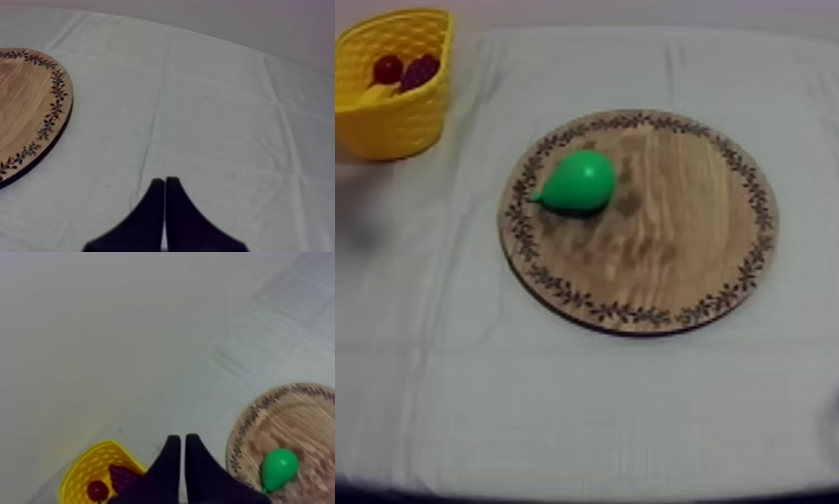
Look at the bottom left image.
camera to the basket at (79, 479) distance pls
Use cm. About 52.7 cm.
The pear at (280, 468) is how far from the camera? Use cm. About 42.2 cm.
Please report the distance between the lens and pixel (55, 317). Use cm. About 46.4 cm.
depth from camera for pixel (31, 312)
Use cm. About 43.2 cm.
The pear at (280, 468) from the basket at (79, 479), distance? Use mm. About 424 mm.
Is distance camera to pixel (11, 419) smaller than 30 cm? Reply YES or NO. NO.
